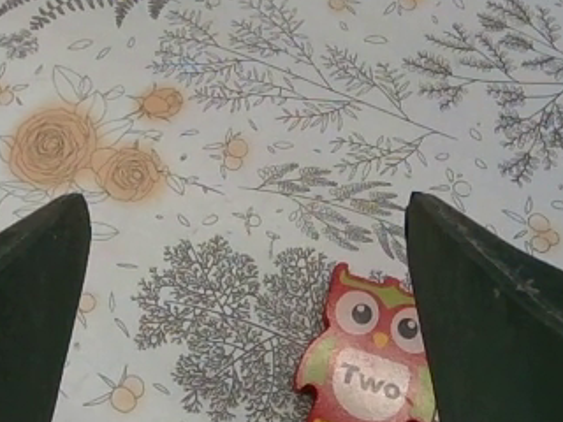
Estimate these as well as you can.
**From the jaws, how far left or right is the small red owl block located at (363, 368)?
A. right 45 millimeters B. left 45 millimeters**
A

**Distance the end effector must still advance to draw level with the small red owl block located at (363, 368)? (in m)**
0.018 meters

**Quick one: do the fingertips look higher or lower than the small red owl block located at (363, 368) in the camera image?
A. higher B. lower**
A

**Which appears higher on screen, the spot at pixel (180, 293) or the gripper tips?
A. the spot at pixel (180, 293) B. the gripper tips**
B

